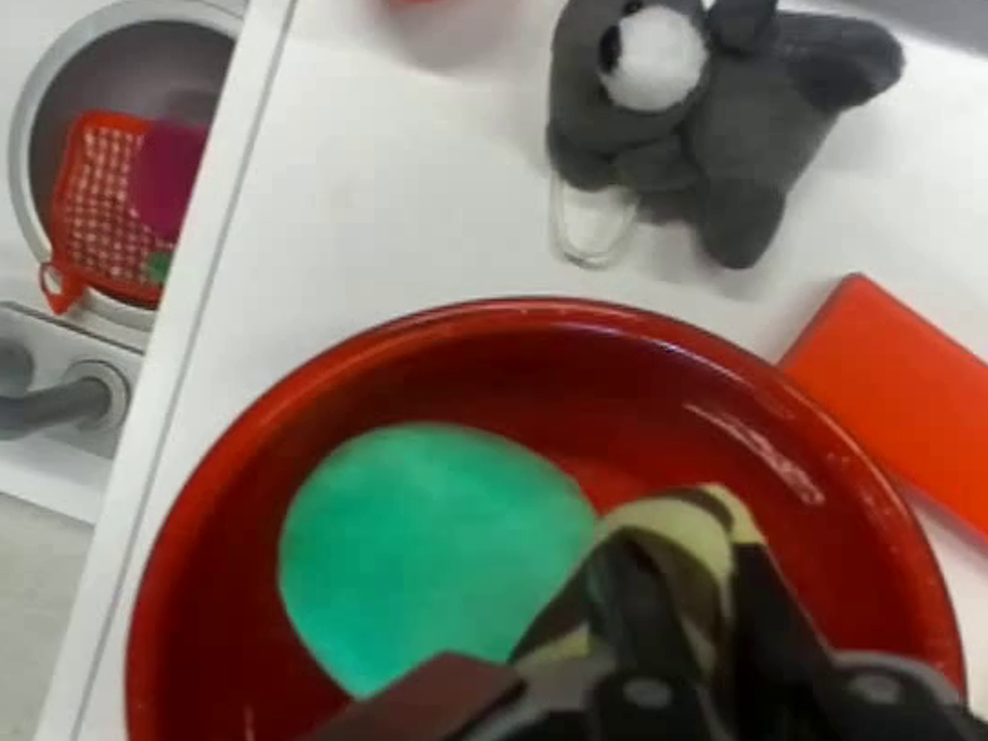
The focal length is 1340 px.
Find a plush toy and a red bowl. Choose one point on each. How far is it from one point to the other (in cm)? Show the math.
Plush toy: at (702, 92), depth ≈ 25.3 cm
Red bowl: at (603, 384), depth ≈ 26.8 cm
Gap in the image plane ≈ 5.7 cm
Depth gap = 26.8 - 25.3 = 1.5 cm
Total distance = √(gap in the image plane² + depth gap²) = √(5.7² + 1.5²) = 5.9 cm
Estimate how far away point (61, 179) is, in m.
0.686
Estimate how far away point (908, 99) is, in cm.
28.0
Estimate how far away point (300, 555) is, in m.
0.250
